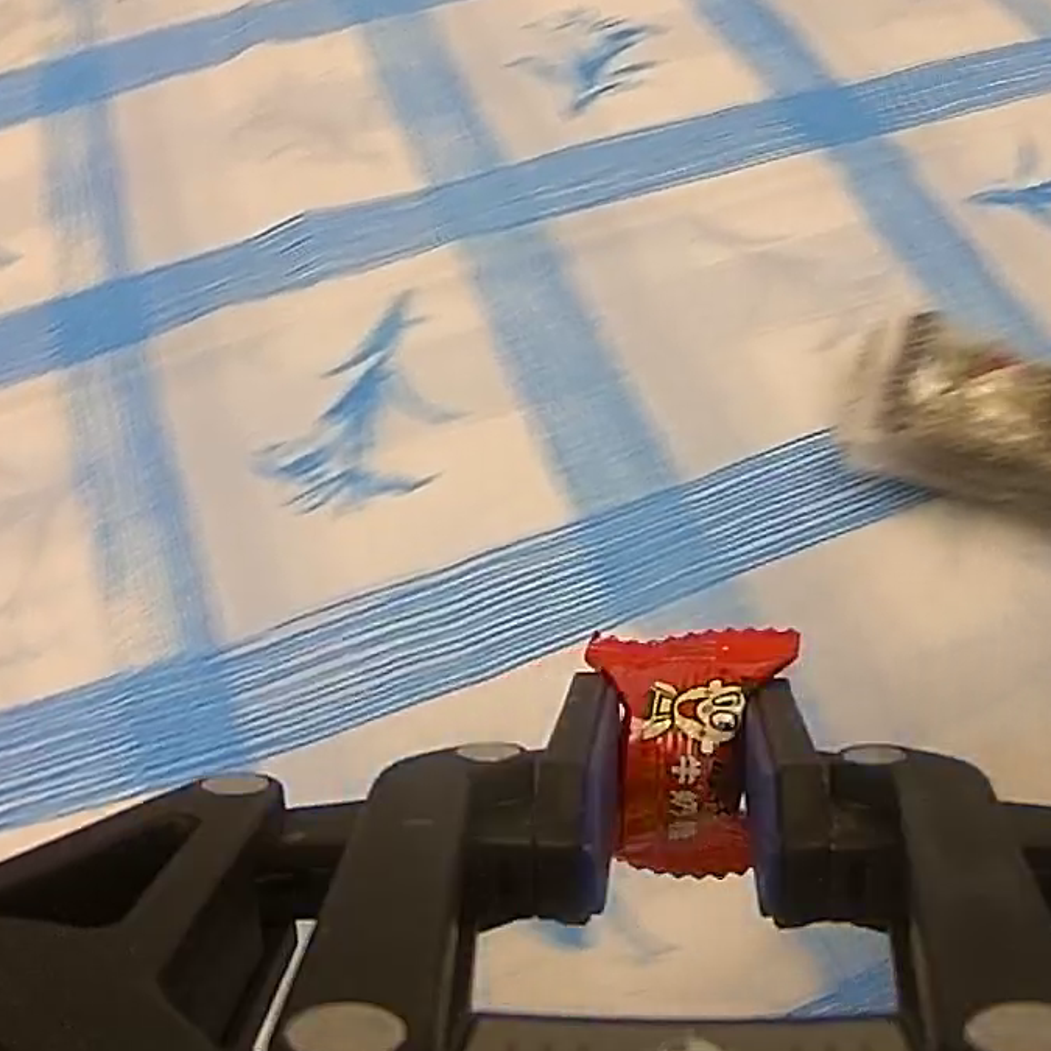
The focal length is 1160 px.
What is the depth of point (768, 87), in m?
0.363
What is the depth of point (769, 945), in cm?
20.7
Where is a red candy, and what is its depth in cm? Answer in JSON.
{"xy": [685, 687], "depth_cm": 14.3}
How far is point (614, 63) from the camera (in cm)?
36.6
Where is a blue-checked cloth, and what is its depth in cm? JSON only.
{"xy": [366, 279], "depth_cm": 30.1}
